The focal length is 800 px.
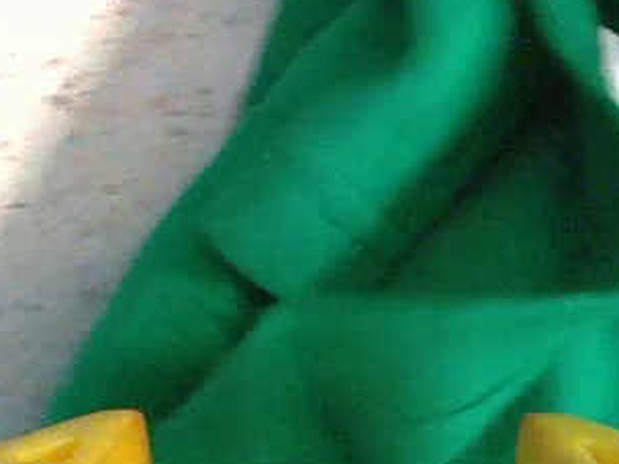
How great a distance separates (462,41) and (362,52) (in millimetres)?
18

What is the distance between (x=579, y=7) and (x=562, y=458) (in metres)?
0.075

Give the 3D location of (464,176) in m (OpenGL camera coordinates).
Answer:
(0.027, 0.010, -0.137)

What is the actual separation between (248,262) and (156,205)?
0.037 m

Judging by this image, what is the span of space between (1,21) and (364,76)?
7.5 centimetres

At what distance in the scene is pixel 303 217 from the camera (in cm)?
12.8

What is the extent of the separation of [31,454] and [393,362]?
0.054 meters

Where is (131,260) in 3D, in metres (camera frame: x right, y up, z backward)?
(-0.034, -0.005, -0.156)

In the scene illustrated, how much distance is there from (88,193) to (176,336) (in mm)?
39

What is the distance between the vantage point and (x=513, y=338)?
0.380 ft

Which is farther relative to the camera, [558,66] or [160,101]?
[160,101]

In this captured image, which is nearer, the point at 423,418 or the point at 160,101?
the point at 423,418

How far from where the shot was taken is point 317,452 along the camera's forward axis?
4.93 inches

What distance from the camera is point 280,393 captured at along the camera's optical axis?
0.411 ft

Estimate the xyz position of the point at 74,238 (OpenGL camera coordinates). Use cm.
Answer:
(-4.5, -0.1, -15.3)

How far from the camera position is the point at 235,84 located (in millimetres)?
165

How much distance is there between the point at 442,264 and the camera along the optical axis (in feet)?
0.450

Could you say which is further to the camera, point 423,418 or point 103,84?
point 103,84

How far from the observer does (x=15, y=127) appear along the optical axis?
0.151 metres

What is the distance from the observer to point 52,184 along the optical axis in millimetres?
152

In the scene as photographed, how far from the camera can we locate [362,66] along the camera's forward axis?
0.130 metres
